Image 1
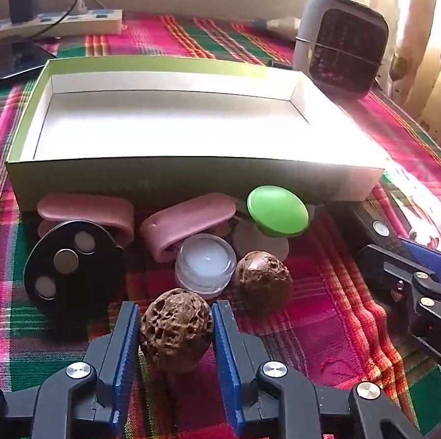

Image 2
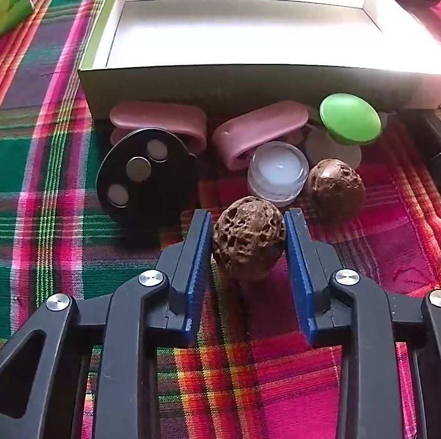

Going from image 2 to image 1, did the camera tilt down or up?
up
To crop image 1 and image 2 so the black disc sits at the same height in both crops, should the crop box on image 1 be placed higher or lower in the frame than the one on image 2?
lower
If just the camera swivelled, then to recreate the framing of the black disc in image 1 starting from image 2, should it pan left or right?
right
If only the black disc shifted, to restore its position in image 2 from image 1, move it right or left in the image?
right
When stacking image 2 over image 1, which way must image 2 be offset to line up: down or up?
down
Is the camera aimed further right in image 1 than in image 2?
yes
